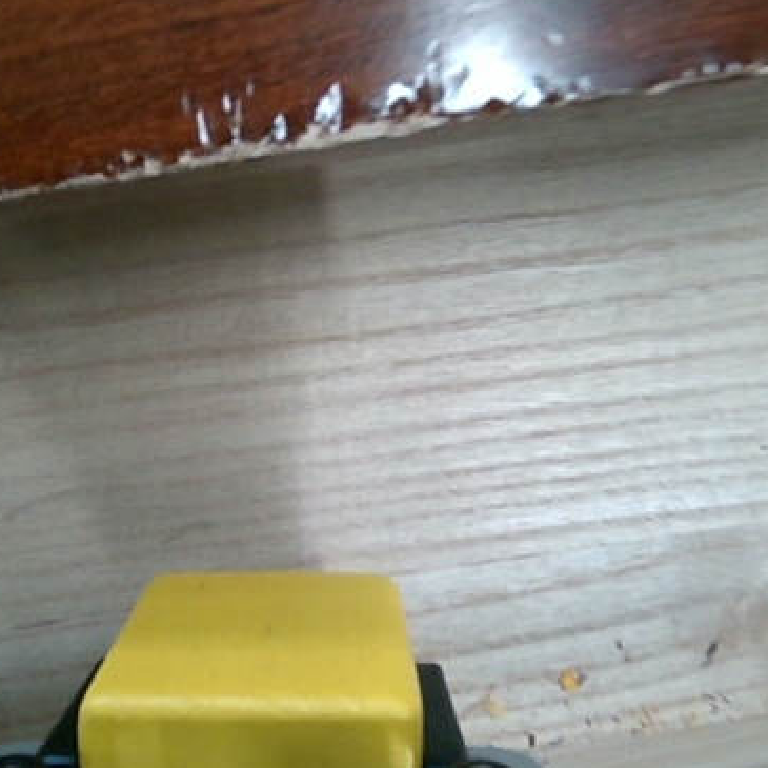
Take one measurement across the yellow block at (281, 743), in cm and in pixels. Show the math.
Physical size ~ 4.9 cm
Edges: (81, 743), (421, 743)
Size in the image = 421 - 81 = 340 px
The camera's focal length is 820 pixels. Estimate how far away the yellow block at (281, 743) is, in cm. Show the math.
Distance = focal length * physical size / size in the image = 820 * 4.9 / 340 = 11.8 cm
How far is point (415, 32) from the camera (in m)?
0.121
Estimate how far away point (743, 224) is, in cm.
21.0
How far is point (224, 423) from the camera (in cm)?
21.3
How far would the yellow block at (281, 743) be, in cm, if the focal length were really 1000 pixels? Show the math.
Distance = focal length * physical size / size in the image = 1000 * 4.9 / 340 = 14.4 cm
